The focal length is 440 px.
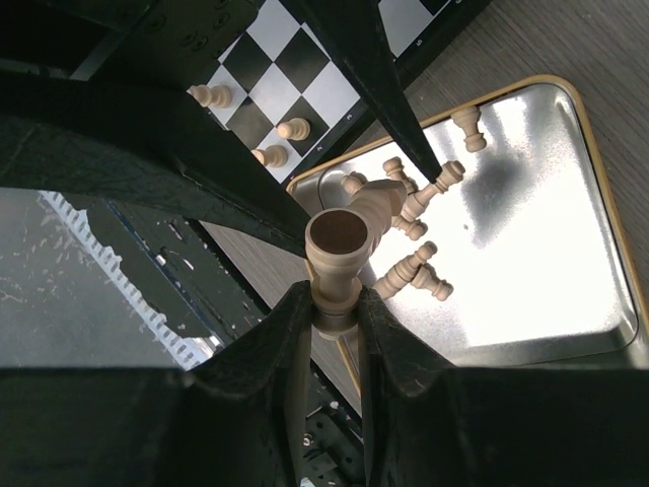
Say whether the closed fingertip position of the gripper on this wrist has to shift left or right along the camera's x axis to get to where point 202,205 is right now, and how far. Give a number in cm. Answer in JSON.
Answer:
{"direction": "left", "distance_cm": 3.8}

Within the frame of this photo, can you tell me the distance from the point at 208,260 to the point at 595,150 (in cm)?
31.9

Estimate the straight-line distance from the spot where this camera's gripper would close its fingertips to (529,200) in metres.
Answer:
0.189

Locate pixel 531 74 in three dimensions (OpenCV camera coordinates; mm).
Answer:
(128, -104, 264)

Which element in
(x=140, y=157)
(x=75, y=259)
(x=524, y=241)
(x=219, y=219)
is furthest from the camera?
(x=75, y=259)

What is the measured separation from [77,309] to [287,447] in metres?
0.517

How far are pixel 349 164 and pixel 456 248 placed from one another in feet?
0.322

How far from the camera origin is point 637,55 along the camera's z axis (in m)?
0.240

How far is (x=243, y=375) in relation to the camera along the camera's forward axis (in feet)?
0.247

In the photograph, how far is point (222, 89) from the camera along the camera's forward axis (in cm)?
33.2

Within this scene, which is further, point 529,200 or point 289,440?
point 529,200

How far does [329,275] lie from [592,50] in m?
0.235

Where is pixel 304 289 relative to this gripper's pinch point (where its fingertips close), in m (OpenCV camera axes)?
(-0.009, -0.003, -0.012)

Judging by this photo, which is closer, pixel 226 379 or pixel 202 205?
pixel 226 379

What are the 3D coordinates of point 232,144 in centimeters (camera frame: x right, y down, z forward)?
(-3.1, -3.4, 15.2)

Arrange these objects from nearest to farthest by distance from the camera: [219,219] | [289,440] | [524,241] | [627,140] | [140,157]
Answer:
1. [289,440]
2. [140,157]
3. [219,219]
4. [627,140]
5. [524,241]

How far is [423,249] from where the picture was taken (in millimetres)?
308

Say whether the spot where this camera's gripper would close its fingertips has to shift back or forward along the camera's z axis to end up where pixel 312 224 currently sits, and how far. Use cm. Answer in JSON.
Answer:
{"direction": "back", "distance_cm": 3.0}

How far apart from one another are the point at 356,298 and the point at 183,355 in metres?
0.369

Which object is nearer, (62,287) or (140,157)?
(140,157)

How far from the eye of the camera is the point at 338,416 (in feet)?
1.294

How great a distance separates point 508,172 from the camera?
28.0 cm

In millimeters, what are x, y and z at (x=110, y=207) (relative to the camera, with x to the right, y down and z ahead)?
(-212, -36, 442)

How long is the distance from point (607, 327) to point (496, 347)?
7.3 centimetres

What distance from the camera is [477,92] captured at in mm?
280

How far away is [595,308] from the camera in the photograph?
27.9 centimetres

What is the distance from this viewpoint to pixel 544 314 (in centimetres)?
29.4
